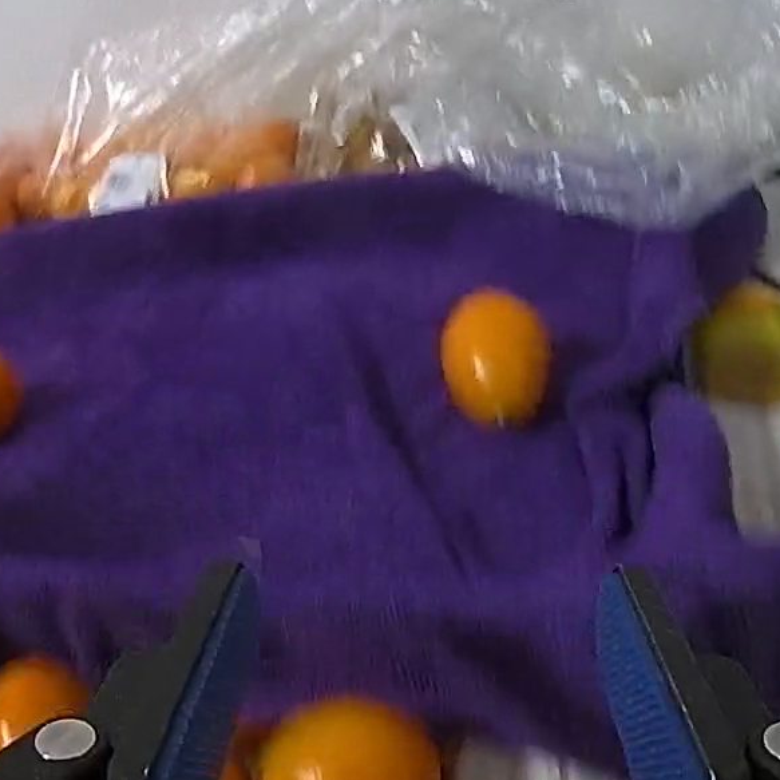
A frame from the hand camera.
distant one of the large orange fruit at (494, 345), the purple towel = purple towel
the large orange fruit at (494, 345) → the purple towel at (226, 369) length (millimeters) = 112
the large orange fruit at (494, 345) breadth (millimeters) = 32
